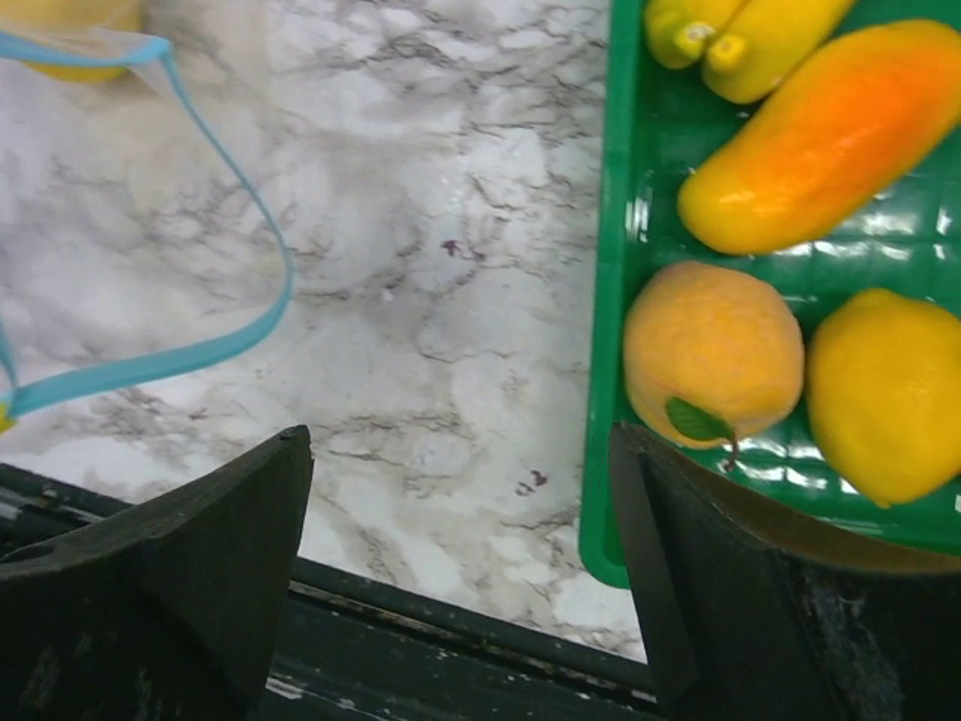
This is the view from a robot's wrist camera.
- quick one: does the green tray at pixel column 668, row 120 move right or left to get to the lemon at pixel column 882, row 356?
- Right
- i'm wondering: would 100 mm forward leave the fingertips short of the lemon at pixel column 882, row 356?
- No
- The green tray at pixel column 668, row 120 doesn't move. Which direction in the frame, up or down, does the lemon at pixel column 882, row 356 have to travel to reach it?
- Up
